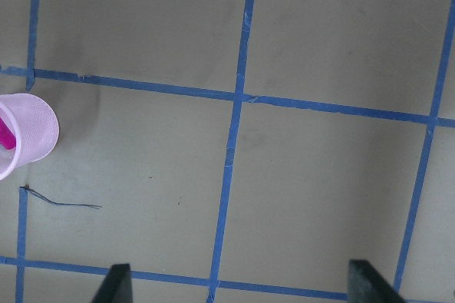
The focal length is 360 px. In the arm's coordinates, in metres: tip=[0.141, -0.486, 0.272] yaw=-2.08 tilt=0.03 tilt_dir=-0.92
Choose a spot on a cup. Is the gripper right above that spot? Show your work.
Cup: at (29, 136)
Spot straight below the gripper: (218, 169)
Gap right in the image: about -0.187 m
Gap up in the image: about 0.051 m
Image right, in the arm's axes = (cos(yaw), sin(yaw)) = (cos(-2.08), sin(-2.08)) = (-0.487, -0.873)
Image up, in the arm's axes = (-sin(yaw), cos(yaw)) = (0.873, -0.487)
Move = gap right * image right + gap up * image up = -0.187 * (-0.487, -0.873) + 0.051 * (0.873, -0.487) = (0.136, 0.138) m
Goal = tip + move = (0.141, -0.486) + (0.136, 0.138) = (0.277, -0.348) m
Distance to move = sqrt(0.136^2 + 0.138^2) = 0.194 m
Lined up (within 0.02 m)? 0.194 >= 0.02, so no
